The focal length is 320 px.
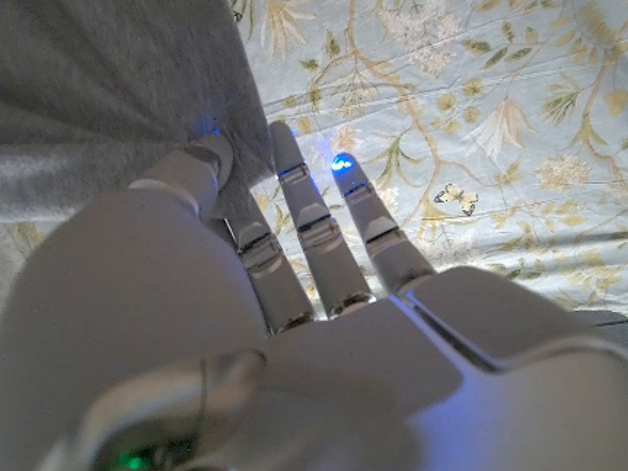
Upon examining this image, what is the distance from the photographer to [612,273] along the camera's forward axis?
78.1 centimetres

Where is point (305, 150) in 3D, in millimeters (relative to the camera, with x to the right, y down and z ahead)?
(-24, -170, 723)

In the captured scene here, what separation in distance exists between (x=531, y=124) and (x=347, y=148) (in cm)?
33.9

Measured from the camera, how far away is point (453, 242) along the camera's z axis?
0.78 m

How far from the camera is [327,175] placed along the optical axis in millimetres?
741

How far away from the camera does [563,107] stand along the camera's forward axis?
2.214ft

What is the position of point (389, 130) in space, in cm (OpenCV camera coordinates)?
(14.9, -19.6, 70.1)

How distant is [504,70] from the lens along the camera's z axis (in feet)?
2.16

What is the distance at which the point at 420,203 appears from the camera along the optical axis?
75.1 centimetres

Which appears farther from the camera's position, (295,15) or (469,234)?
(469,234)

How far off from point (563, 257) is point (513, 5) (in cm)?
47.4

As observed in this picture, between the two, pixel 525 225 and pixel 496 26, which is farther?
pixel 525 225

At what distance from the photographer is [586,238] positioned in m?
0.76

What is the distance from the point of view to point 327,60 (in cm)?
65.9

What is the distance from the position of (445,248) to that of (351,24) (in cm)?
47.5

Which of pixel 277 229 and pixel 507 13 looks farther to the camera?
pixel 277 229

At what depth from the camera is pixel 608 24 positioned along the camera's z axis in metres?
0.63

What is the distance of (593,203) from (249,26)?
0.75 m

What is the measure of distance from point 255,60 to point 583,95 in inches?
23.86

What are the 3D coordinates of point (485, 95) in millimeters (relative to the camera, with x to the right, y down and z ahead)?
(316, -240, 672)

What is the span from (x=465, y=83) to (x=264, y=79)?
15.19 inches
